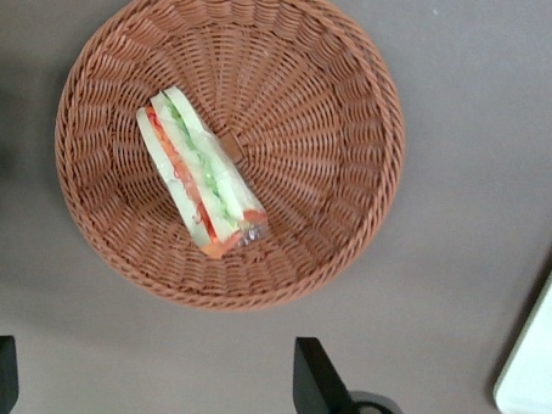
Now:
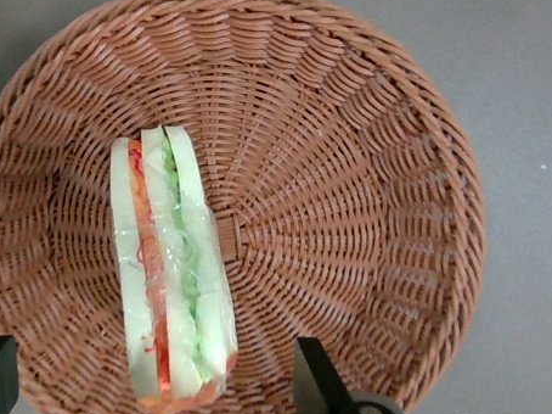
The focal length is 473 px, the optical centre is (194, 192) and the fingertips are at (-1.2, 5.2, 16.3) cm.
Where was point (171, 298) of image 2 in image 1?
[201, 190]
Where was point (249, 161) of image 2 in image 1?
[226, 91]
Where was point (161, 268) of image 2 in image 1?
[190, 176]
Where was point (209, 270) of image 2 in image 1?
[218, 167]
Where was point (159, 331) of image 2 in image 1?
[201, 211]
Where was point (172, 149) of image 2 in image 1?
[173, 103]
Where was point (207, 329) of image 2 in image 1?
[227, 199]
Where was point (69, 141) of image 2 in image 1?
[109, 123]
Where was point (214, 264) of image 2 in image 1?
[221, 162]
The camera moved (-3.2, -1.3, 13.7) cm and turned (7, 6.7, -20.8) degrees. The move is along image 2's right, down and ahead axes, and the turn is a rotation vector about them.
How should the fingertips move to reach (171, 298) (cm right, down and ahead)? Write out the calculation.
Match in image 1: (201, 190)
Lens distortion: small
Without the rotation = (201, 190) rotated by (-7, -6.7, 20.8) degrees = (136, 240)
Shift in y = 240 - 298 = -58 px
Pixels from centre = 240 - 192 = 48 px
Depth = (focal length * move down - pixels from centre * move ahead) / shift = (473 * (-1.3) - 48 * 13.7) / (-58) = (-614.9 - 657.6) / (-58) = -1272.5 / (-58) = 21.9 cm
Right of the camera = (x - centre x) * depth / focal length = (171 - 194) * 21.9 / 473 = -1.1 cm
Down from the camera = (y - centre y) * depth / focal length = (298 - 192) * 21.9 / 473 = 4.9 cm
From the fingertips = (right, down, depth) - fingertips = (-1.1, 4.9, 21.9) - (-1.2, 5.2, 16.3) = (0.1, -0.3, 5.6) cm
Is that point where the fingertips would close? no
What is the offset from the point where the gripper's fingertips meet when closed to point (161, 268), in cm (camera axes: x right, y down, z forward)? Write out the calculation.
Match in image 1: (190, 176)
Lens distortion: small
Without the rotation = (190, 176) rotated by (-7, -6.7, 20.8) degrees = (131, 222)
Shift in y = 222 - 268 = -46 px
Pixels from centre = 222 - 192 = 30 px
Depth = (focal length * move down - pixels from centre * move ahead) / shift = (473 * (-1.3) - 30 * 13.7) / (-46) = (-614.9 - 411) / (-46) = -1025.9 / (-46) = 22.3 cm
Right of the camera = (x - centre x) * depth / focal length = (161 - 194) * 22.3 / 473 = -1.6 cm
Down from the camera = (y - centre y) * depth / focal length = (268 - 192) * 22.3 / 473 = 3.6 cm
From the fingertips = (right, down, depth) - fingertips = (-1.6, 3.6, 22.3) - (-1.2, 5.2, 16.3) = (-0.4, -1.6, 6.0) cm
Is that point where the fingertips would close? no
